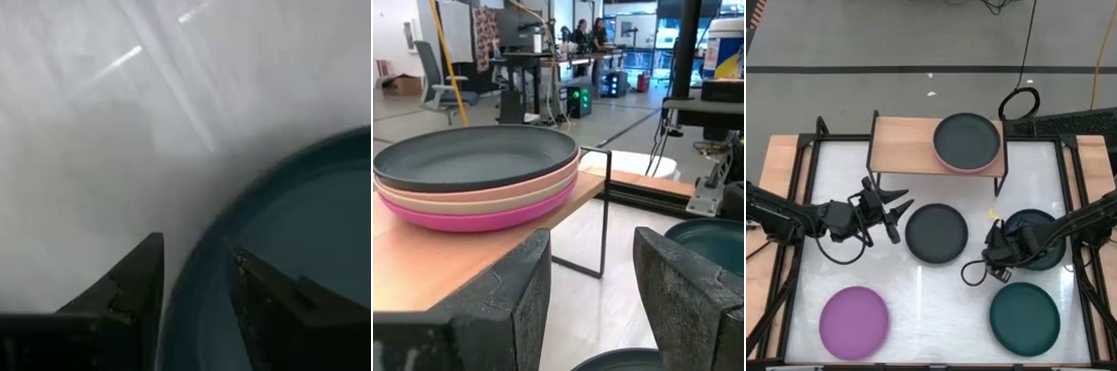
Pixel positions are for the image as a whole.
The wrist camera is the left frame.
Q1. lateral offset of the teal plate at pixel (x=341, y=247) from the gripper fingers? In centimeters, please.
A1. right: 7.9

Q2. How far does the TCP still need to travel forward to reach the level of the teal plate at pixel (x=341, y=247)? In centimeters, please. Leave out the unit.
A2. 4.4

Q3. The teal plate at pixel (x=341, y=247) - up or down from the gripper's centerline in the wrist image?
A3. down

